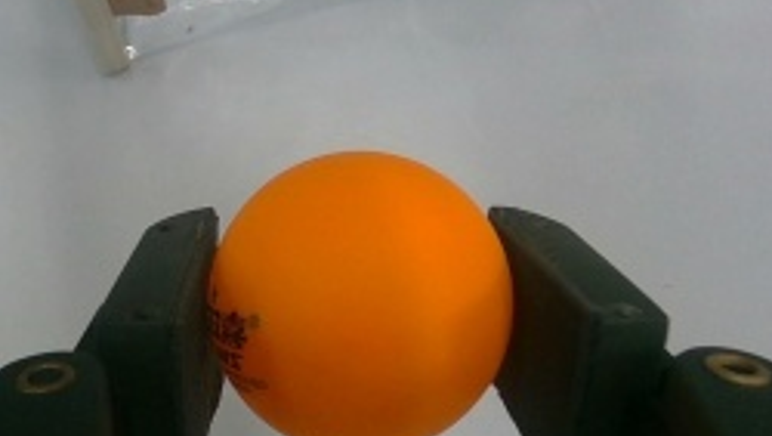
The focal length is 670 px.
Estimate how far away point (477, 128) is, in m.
0.234
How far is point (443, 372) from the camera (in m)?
0.086
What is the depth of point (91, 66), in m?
0.246
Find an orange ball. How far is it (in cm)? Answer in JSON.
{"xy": [362, 270], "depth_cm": 8.5}
